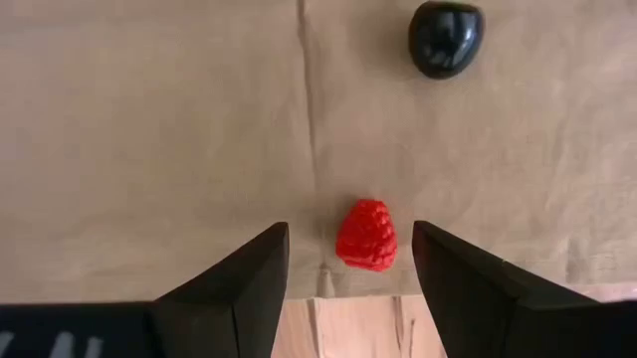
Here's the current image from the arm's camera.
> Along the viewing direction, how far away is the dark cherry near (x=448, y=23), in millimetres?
about 103 millimetres
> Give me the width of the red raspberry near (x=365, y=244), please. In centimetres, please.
about 2.1 centimetres
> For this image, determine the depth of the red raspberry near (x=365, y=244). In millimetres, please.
about 120 millimetres
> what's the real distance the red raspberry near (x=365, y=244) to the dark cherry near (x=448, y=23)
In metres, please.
about 0.080 metres
